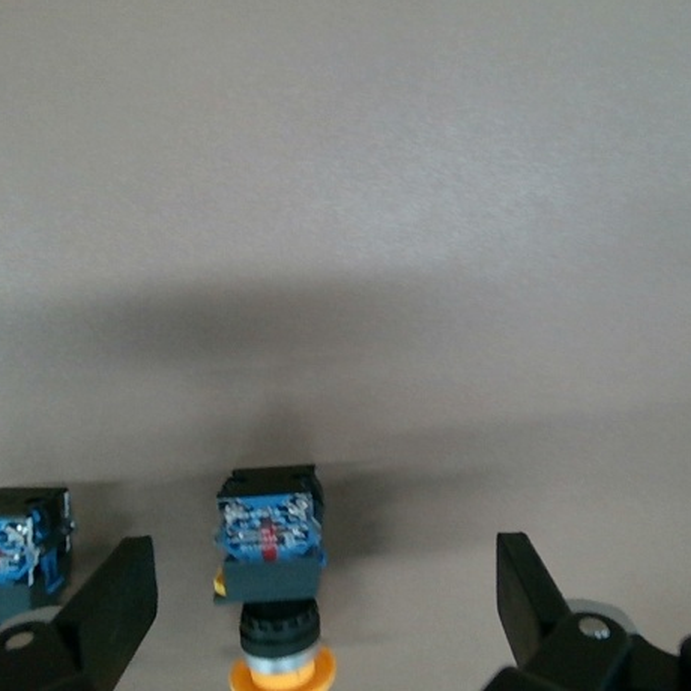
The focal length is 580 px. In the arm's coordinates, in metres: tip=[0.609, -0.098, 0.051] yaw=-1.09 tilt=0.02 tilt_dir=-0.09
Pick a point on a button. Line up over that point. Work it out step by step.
Button: pixel (271, 541)
Spot straight below the gripper: (333, 469)
Offset right in the picture ~ -0.021 m
Offset up in the picture ~ -0.016 m
Picture right, in the arm's axes = (cos(yaw), sin(yaw)) = (cos(-1.09), sin(-1.09)) = (0.462, -0.887)
Picture up, in the arm's axes = (-sin(yaw), cos(yaw)) = (0.887, 0.462)
Move = offset right * picture right + offset up * picture up = -0.021 * (0.462, -0.887) + (-0.016) * (0.887, 0.462) = (-0.024, 0.011) m
Goal = tip + move = (0.609, -0.098) + (-0.024, 0.011) = (0.585, -0.087) m
Distance to move = sqrt((-0.024)**2 + 0.011**2) = 0.026 m
Lined up to begin with (within 0.02 m)? 0.026 >= 0.02, so no
